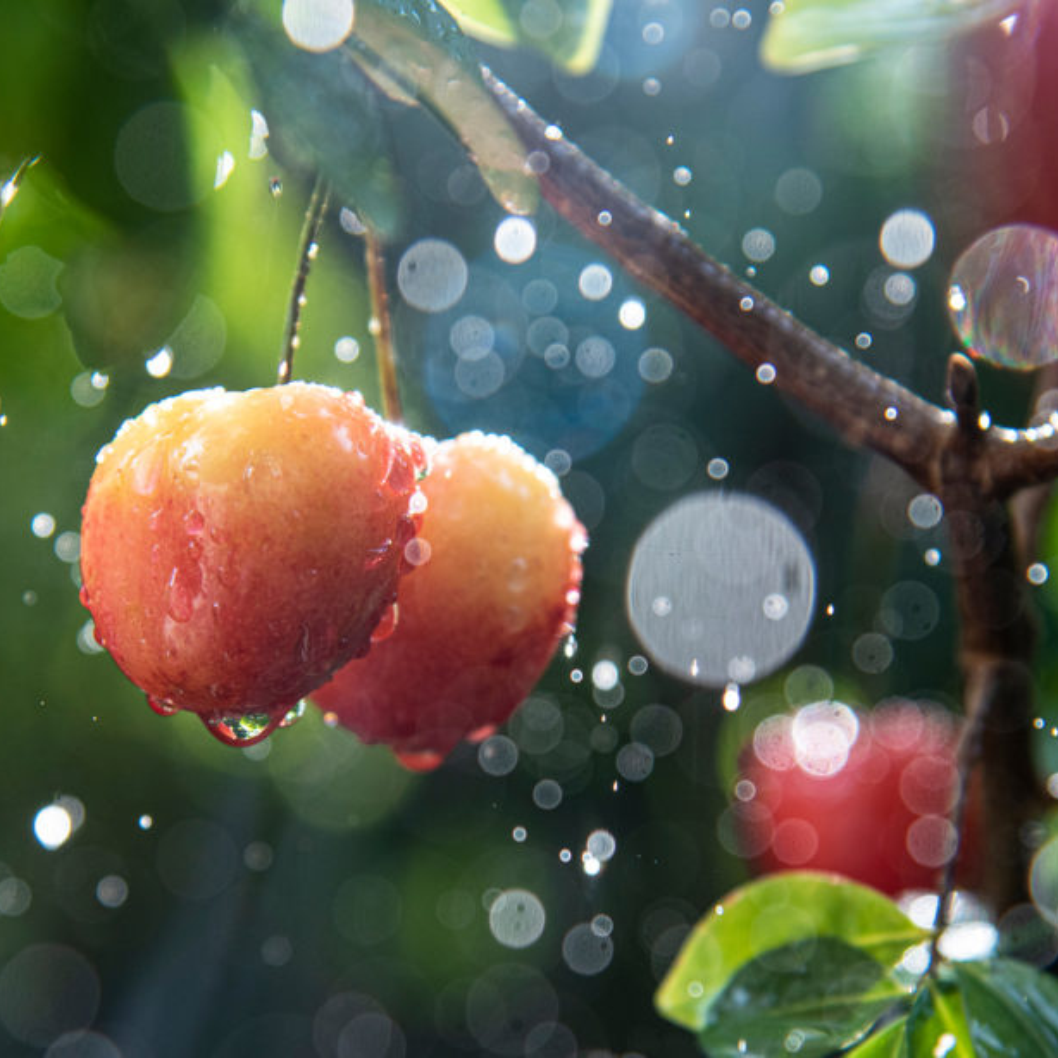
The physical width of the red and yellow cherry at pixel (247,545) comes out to 0.025 m.
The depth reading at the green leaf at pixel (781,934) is 0.135 m.
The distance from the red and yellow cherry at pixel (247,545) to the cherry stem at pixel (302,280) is 0.024 m.
